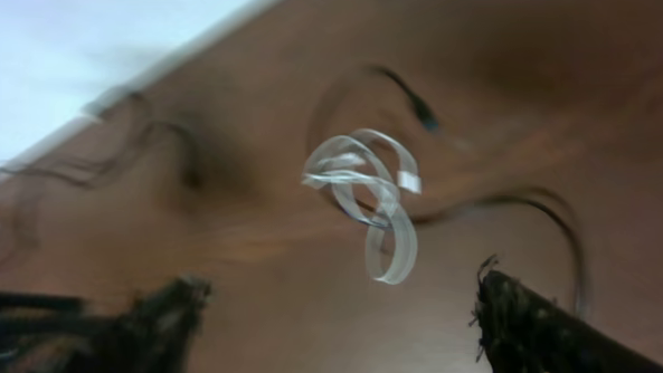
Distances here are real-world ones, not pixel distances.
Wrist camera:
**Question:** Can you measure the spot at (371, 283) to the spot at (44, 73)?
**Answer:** 58.7 centimetres

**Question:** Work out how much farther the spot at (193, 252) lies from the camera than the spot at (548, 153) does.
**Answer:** 16.9 centimetres

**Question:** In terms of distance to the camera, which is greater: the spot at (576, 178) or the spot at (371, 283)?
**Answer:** the spot at (371, 283)

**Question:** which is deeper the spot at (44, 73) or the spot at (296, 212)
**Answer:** the spot at (44, 73)

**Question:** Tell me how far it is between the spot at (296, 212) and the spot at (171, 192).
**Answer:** 22.4 centimetres

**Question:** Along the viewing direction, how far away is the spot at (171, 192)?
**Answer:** 54.0 centimetres

